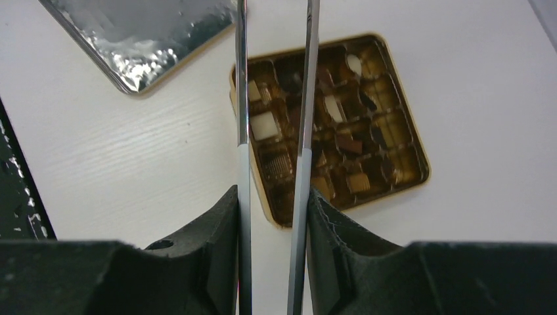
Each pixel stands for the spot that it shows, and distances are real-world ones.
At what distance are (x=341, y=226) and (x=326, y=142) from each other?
22.0cm

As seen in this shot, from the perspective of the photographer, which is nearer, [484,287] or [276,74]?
[484,287]

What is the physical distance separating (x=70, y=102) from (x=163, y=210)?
0.527ft

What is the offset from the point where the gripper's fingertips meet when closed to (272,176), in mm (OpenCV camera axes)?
(-4, 3, 156)

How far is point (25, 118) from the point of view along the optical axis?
306mm

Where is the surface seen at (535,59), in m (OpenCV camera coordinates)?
(0.378, -0.145, 0.413)

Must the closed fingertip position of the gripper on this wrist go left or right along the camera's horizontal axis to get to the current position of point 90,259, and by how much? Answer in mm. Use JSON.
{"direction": "left", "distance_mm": 20}

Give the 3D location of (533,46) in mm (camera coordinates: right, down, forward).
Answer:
(378, -166, 416)

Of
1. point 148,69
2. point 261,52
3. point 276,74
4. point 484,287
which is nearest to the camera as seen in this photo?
point 484,287

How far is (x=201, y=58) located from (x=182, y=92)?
1.88 inches

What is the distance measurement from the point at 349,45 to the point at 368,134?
10.3 cm

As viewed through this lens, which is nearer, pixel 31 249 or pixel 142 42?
pixel 31 249

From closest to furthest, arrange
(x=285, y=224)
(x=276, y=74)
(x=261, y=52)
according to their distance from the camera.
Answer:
(x=285, y=224)
(x=276, y=74)
(x=261, y=52)

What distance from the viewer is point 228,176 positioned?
328mm

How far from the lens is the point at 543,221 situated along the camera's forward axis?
0.377 meters

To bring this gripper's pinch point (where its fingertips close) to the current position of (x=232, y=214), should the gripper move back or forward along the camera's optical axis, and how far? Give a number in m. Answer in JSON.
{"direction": "back", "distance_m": 0.046}

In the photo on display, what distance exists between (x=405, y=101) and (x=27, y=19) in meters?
0.436

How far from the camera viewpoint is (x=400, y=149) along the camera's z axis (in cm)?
31.6

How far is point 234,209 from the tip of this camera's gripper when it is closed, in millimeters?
42

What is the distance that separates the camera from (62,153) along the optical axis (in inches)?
12.07

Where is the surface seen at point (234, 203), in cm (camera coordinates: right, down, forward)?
(-1.7, 1.8, 11.4)

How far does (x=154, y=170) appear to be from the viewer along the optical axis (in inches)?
12.50

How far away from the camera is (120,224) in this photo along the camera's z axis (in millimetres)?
305

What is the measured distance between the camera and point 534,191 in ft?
1.253

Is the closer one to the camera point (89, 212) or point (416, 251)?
point (416, 251)

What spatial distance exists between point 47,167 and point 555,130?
0.651m

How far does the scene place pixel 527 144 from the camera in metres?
0.391
